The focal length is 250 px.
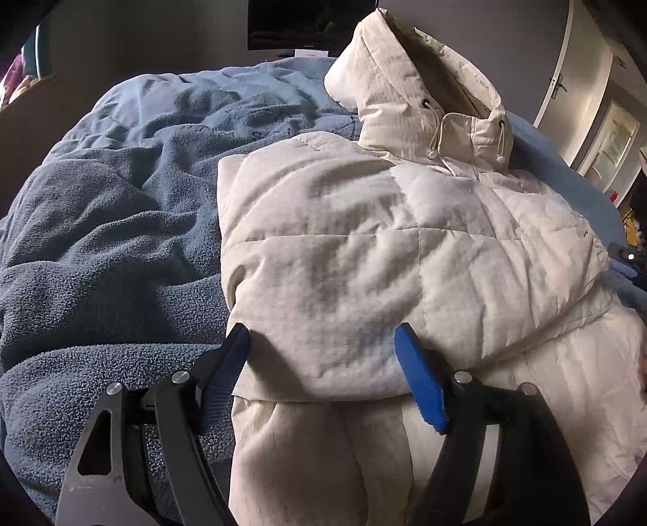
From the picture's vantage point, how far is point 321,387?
4.16 inches

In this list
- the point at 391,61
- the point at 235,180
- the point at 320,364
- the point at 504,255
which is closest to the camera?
the point at 320,364

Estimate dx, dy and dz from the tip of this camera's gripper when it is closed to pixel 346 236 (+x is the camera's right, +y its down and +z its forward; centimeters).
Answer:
(1.4, -5.1, 1.1)

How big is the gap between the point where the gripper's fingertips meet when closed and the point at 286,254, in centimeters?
4.4

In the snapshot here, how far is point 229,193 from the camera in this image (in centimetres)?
17.3

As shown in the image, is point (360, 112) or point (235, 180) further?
point (360, 112)

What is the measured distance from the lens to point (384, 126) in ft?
0.879

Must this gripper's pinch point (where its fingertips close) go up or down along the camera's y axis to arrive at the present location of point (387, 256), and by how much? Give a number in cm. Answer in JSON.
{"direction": "up", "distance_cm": 3.9}

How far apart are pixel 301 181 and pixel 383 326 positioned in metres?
0.105

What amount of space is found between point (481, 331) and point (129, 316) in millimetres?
223

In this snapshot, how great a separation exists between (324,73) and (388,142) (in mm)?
374

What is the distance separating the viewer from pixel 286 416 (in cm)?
9.5

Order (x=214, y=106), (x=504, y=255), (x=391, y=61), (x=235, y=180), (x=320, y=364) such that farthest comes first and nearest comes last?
(x=214, y=106) > (x=391, y=61) > (x=235, y=180) > (x=504, y=255) > (x=320, y=364)

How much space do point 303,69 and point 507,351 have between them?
0.652 meters

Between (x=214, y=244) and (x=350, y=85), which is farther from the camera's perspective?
(x=350, y=85)

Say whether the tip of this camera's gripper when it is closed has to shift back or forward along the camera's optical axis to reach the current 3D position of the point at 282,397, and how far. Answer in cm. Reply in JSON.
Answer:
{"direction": "back", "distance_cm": 2.5}

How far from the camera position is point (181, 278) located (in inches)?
6.77

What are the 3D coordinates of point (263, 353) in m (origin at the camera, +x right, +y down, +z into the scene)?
(-0.029, 0.042, 0.113)

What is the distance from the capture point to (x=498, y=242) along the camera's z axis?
0.156 metres

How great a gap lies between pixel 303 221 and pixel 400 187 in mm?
84

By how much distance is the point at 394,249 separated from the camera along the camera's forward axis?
0.455ft

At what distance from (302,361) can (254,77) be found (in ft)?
1.906

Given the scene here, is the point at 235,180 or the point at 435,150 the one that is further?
the point at 435,150

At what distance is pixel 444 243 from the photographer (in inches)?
5.73

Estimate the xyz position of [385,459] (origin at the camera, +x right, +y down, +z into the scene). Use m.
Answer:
(0.030, 0.095, 0.091)

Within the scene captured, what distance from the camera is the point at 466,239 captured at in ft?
0.492

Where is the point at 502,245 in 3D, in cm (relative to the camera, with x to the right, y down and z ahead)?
(13.8, -1.5, 15.6)
